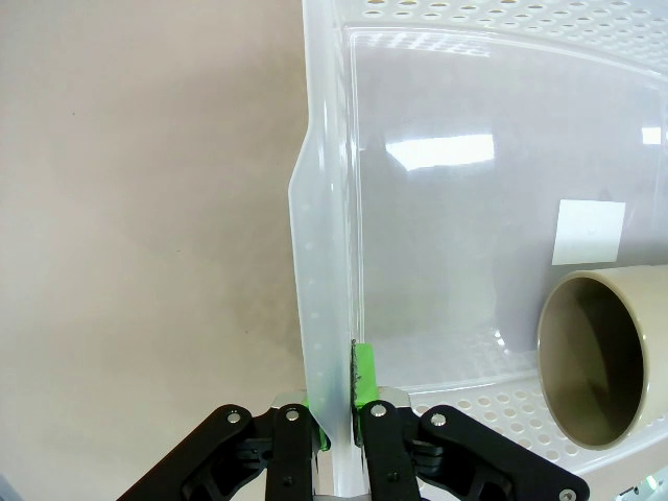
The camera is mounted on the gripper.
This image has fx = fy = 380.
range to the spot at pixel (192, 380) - 195 mm
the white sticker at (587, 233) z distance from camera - 164 mm
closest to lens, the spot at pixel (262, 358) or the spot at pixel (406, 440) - the spot at pixel (406, 440)
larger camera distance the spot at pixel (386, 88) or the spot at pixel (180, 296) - the spot at pixel (180, 296)
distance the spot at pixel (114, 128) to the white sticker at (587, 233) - 236 mm
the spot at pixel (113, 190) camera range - 157 mm
